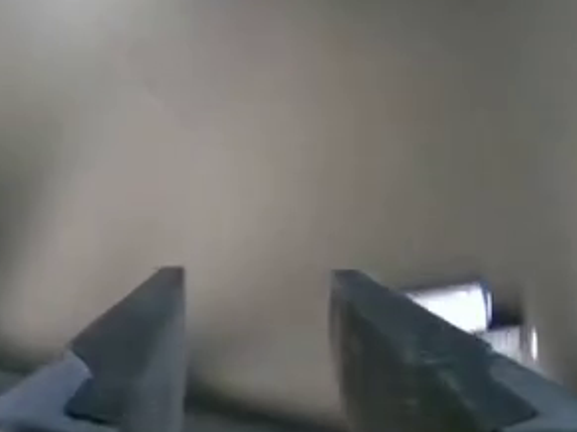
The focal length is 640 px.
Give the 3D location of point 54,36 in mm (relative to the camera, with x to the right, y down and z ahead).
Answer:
(-68, -52, 176)

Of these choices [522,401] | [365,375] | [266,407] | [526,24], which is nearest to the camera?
[522,401]

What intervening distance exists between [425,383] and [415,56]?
12.1cm

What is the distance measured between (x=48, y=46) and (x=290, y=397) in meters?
0.157

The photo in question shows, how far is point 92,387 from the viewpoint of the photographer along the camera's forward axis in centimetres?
6.3

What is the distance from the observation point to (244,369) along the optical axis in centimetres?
24.6

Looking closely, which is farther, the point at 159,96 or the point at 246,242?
the point at 246,242

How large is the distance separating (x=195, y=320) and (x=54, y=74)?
101mm

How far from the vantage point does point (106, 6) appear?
0.171m

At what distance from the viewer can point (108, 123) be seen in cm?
19.1

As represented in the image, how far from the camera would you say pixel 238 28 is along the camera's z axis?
17.3 centimetres

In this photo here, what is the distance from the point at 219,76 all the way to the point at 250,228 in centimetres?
5.3

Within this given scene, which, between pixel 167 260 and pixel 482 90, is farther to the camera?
pixel 167 260

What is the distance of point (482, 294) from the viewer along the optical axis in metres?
0.218

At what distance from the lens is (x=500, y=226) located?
0.205m

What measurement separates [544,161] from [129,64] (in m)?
0.121

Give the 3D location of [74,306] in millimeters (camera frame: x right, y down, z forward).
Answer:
(-81, 34, 234)

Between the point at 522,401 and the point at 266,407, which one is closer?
the point at 522,401

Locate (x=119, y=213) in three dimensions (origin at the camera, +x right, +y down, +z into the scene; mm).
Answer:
(-57, -1, 210)

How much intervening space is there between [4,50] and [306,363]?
0.151 metres

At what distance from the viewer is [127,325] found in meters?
0.078

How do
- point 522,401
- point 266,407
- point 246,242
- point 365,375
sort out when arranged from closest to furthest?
point 522,401
point 365,375
point 246,242
point 266,407

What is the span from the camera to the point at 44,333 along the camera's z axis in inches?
9.57
